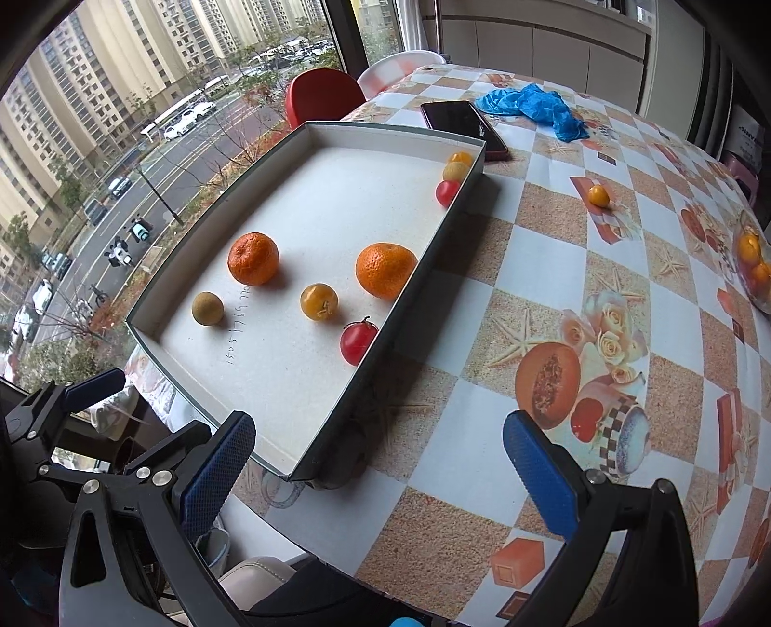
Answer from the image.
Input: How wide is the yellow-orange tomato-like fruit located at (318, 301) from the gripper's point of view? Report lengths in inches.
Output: 1
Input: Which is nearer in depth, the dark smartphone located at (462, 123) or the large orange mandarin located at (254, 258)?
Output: large orange mandarin
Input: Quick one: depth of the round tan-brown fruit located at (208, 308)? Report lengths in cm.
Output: 19
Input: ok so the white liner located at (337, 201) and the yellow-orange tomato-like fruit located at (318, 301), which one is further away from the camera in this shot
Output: white liner
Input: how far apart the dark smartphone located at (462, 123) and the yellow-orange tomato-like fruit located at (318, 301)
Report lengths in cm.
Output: 29
